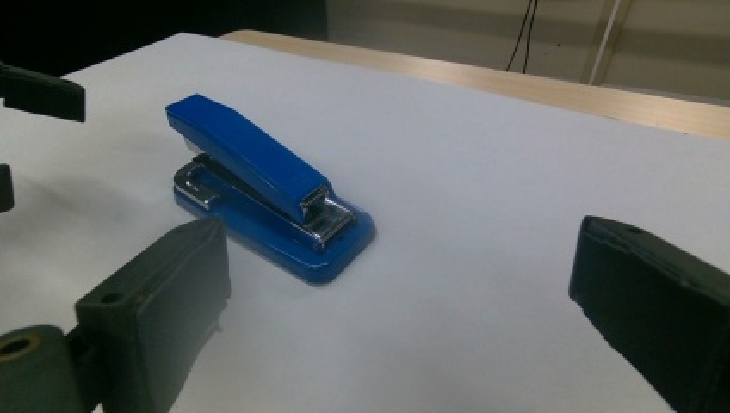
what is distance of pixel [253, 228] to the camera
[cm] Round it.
20 cm
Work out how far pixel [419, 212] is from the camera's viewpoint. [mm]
215 mm
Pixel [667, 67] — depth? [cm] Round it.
112 cm
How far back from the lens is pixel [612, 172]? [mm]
227 mm
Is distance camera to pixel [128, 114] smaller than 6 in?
nope
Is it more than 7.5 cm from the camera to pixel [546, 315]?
yep
